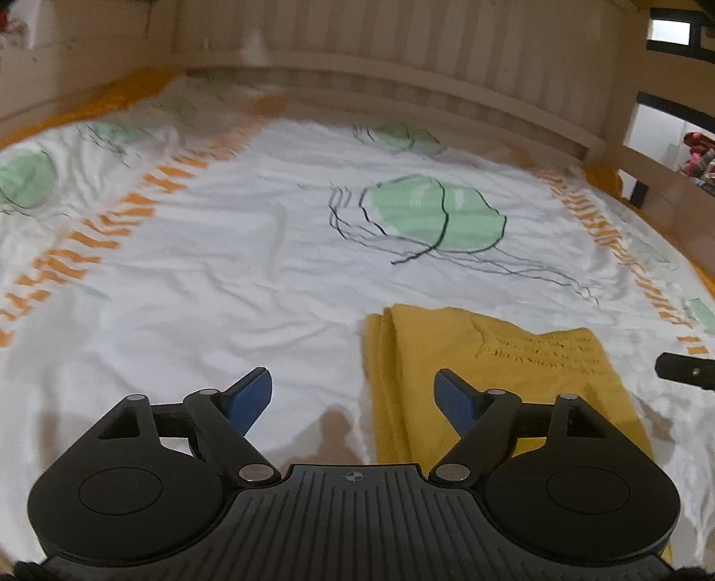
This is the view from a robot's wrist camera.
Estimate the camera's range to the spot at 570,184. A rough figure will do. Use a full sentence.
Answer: From the lens, the spot at 570,184 is about 0.78 m away.
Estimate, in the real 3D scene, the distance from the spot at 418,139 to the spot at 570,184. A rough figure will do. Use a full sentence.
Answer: The Euclidean distance from the spot at 418,139 to the spot at 570,184 measures 0.47 m.
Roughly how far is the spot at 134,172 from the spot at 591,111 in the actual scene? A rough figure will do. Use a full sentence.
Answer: The distance from the spot at 134,172 to the spot at 591,111 is 1.61 m.
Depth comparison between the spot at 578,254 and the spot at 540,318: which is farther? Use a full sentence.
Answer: Comparing the spot at 540,318 and the spot at 578,254, the more distant object is the spot at 578,254.
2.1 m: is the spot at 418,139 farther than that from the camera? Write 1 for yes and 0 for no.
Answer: 0
